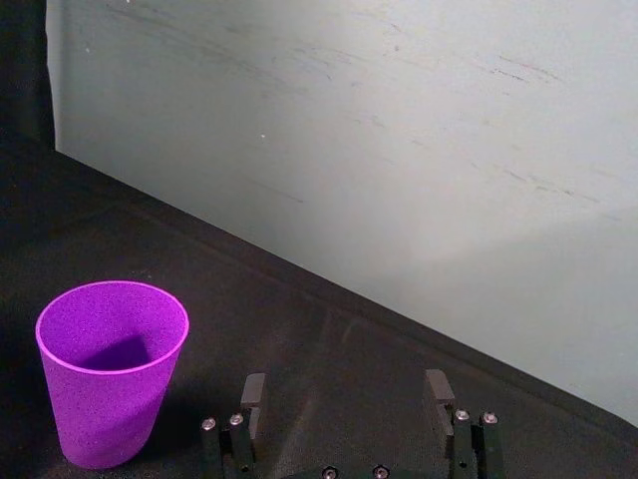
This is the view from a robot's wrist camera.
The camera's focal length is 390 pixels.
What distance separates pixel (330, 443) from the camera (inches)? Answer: Roughly 10.4 inches from the viewpoint.
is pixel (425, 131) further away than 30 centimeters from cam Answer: yes
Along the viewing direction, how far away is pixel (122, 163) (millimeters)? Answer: 833 millimeters.
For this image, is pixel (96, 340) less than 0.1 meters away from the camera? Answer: no
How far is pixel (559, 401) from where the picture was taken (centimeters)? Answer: Maybe 37.3 centimeters.
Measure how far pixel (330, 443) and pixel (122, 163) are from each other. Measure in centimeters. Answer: My estimate is 77.2 centimeters.
